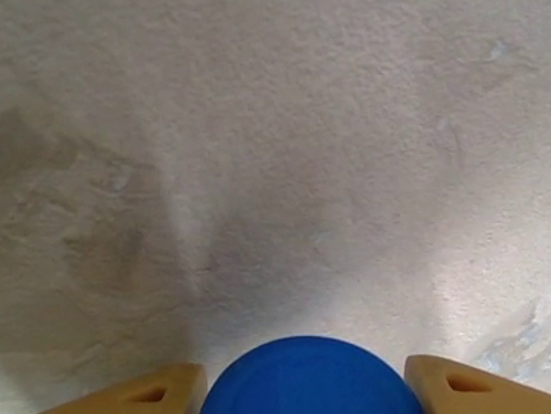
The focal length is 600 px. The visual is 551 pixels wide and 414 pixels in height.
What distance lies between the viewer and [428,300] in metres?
0.117

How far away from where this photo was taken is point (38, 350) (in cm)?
8.0

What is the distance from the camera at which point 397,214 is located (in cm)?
9.3

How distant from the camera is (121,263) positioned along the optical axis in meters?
0.076

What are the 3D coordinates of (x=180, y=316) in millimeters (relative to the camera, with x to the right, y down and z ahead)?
(-14, 16, 88)

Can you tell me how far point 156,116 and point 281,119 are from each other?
0.050ft

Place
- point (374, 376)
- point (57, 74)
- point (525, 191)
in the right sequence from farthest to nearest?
1. point (525, 191)
2. point (374, 376)
3. point (57, 74)

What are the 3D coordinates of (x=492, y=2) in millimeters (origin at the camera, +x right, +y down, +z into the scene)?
(27, -25, 71)

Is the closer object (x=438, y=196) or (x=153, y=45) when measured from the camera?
(x=153, y=45)

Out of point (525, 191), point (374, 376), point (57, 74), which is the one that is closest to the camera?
point (57, 74)

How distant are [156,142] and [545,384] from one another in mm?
172

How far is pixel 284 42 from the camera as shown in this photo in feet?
0.206

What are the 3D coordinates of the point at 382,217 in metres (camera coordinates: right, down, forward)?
(0.017, 0.002, 0.092)

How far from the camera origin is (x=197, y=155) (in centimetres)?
6.9

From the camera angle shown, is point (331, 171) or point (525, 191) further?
point (525, 191)

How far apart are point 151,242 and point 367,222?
33 millimetres

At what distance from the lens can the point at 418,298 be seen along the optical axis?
114 mm

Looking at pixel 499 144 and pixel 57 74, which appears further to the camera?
pixel 499 144

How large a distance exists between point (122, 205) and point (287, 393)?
3.0 centimetres

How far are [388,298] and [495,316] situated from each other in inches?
1.61

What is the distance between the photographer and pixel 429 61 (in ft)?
0.241

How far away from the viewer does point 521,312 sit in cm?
14.1

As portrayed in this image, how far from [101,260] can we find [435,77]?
48 millimetres
